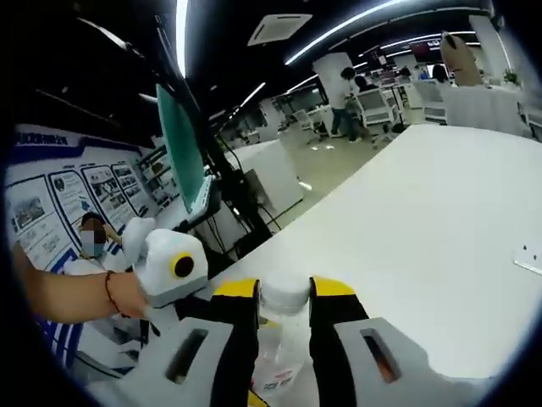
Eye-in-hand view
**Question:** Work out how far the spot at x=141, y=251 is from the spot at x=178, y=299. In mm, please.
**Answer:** ~61 mm

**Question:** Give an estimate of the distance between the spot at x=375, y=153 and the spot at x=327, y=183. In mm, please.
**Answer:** ~986 mm

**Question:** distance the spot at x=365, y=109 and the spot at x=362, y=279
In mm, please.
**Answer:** ~2800 mm

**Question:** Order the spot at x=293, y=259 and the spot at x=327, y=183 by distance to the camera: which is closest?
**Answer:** the spot at x=293, y=259

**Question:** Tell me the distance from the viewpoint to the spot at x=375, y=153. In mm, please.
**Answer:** ~2373 mm

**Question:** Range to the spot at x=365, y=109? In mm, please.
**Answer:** ~2282 mm

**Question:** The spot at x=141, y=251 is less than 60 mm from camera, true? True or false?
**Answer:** false

